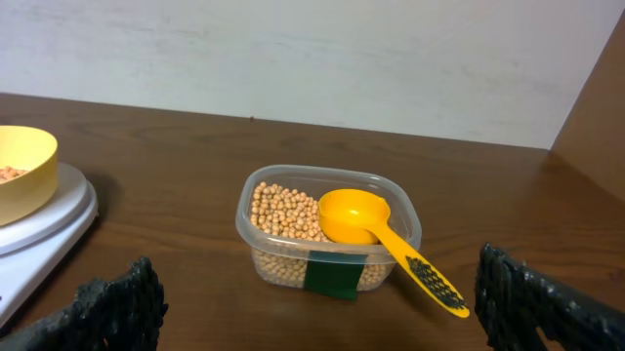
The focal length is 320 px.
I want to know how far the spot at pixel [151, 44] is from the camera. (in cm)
About 53.2cm from the camera.
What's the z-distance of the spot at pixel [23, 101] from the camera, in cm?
54.9cm, roughly.
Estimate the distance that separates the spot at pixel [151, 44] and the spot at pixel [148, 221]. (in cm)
34.6cm
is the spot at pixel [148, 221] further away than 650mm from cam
No
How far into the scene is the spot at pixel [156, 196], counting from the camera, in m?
Roughly 0.376m from the viewpoint.
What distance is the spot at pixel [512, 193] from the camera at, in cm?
Around 48.9cm.
